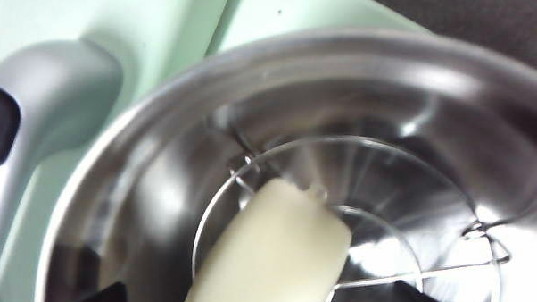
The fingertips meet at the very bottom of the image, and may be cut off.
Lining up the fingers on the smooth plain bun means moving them 0 cm to the right and 1 cm up.
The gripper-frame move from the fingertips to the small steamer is 2 cm to the right, 7 cm up and 0 cm forward.
